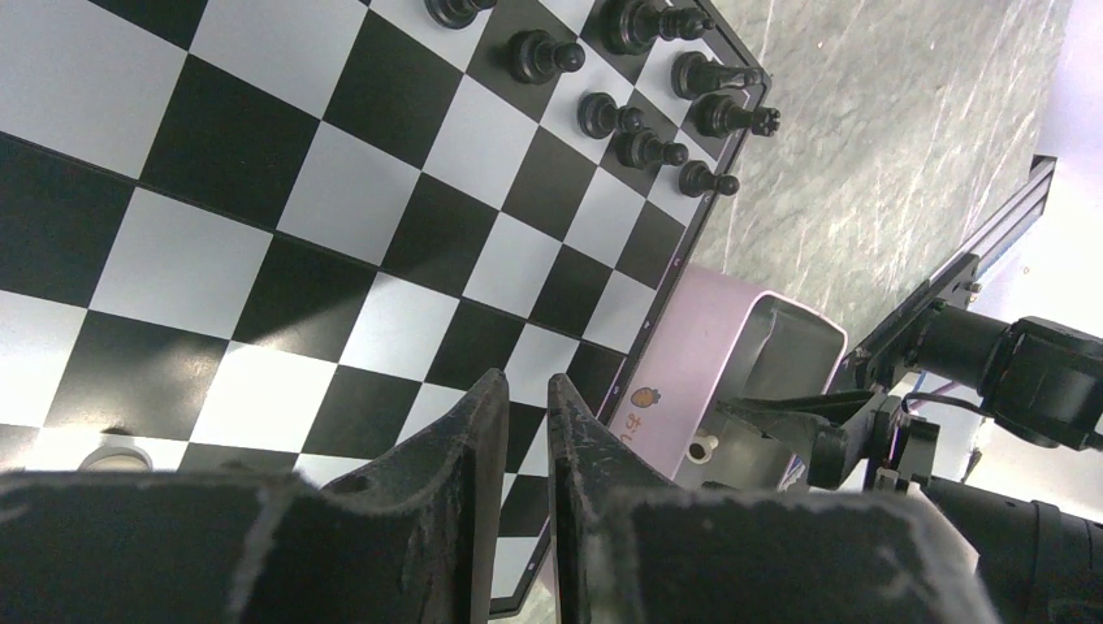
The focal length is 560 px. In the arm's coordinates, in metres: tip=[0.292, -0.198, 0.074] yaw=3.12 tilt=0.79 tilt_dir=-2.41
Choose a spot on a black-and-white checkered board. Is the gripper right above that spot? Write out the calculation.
Black-and-white checkered board: at (323, 221)
Where the gripper would land: (437, 318)
Offset right in the picture: about -0.033 m
Offset up in the picture: about 0.037 m
Picture right, in the arm's axes = (cos(yaw), sin(yaw)) = (cos(3.12), sin(3.12)) = (-1.000, 0.022)
Picture up, in the arm's axes = (-sin(yaw), cos(yaw)) = (-0.022, -1.000)
Move = offset right * picture right + offset up * picture up = -0.033 * (-1.000, 0.022) + 0.037 * (-0.022, -1.000) = (0.032, -0.038) m
New position = tip + move = (0.292, -0.198) + (0.032, -0.038) = (0.324, -0.236) m
Length of the move = sqrt(0.032^2 + (-0.038)^2) = 0.050 m
Lined up (within 0.02 m)? 0.050 >= 0.02, so no
